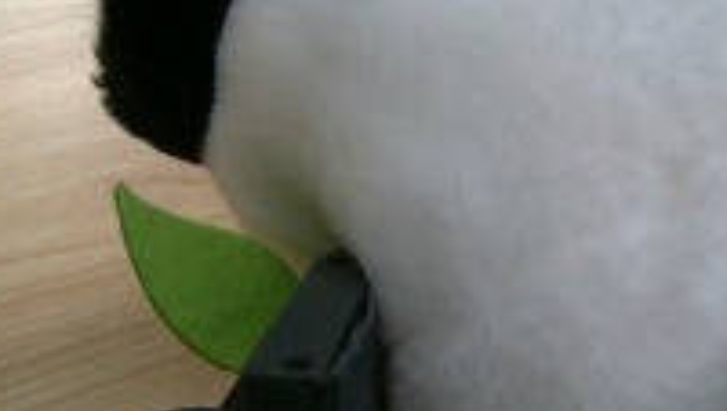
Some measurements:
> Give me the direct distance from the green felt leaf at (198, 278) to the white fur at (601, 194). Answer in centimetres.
about 5.5 centimetres
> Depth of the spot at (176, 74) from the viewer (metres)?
about 0.108 metres
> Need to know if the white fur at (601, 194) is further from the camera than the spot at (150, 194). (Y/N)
N
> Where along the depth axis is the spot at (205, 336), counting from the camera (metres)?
about 0.107 metres
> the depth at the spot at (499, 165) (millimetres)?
about 77 millimetres
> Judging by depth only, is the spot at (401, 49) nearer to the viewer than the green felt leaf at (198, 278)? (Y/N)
Y
